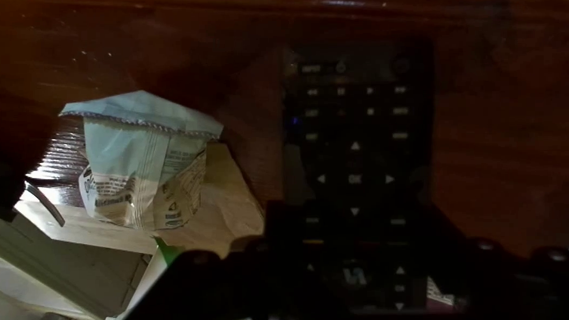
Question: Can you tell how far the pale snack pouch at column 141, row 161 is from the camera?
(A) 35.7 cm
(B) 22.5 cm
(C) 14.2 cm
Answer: (B) 22.5 cm

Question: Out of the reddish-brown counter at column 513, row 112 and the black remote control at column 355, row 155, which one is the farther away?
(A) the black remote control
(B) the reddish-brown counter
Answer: (B) the reddish-brown counter

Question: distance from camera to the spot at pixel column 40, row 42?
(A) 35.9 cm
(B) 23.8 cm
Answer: (B) 23.8 cm

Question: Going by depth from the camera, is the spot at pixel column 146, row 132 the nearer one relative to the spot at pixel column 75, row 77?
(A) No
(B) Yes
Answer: (B) Yes

